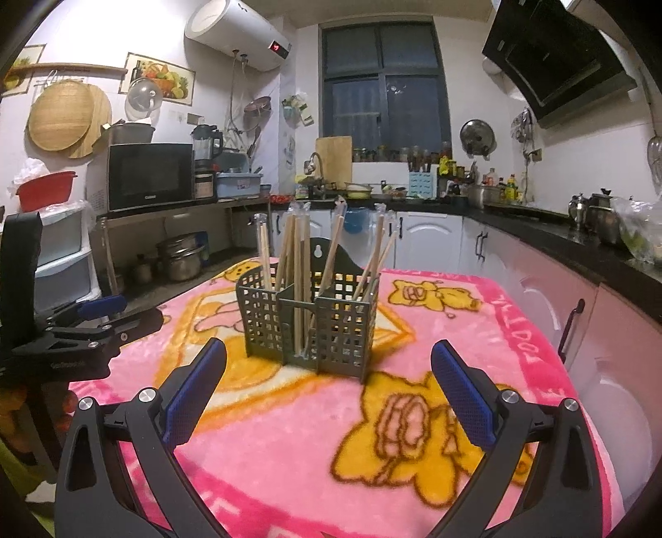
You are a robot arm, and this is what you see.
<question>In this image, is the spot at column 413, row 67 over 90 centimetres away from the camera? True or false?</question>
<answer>True.</answer>
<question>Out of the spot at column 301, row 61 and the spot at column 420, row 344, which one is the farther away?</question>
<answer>spot at column 301, row 61</answer>
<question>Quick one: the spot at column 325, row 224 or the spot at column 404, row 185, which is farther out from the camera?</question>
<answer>spot at column 404, row 185</answer>
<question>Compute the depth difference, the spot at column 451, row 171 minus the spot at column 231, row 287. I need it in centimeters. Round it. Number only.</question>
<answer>102</answer>
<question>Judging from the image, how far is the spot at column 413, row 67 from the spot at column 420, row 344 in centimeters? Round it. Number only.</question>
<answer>241</answer>
